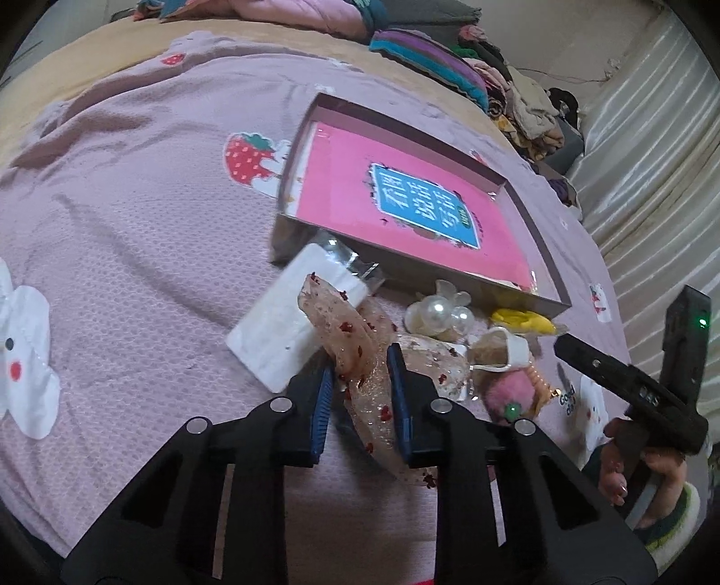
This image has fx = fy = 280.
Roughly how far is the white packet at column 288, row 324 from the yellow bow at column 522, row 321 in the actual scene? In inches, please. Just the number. 7.3
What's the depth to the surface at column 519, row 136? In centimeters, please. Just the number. 139.7
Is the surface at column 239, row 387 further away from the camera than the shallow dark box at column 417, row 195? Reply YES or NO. NO.
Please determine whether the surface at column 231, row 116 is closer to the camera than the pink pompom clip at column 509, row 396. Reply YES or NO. NO.
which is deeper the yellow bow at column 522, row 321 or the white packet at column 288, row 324 yellow bow
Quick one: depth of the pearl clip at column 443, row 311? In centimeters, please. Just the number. 17.0
